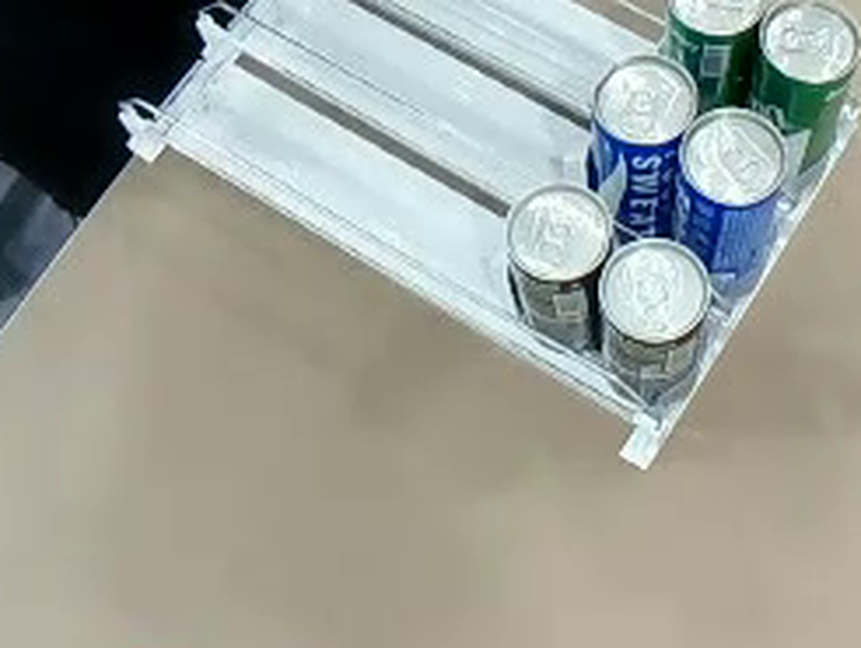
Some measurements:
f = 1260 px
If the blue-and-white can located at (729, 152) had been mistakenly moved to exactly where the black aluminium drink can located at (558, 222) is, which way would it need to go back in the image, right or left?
right
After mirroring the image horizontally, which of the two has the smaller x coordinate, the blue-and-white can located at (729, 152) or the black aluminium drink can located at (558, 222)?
the blue-and-white can
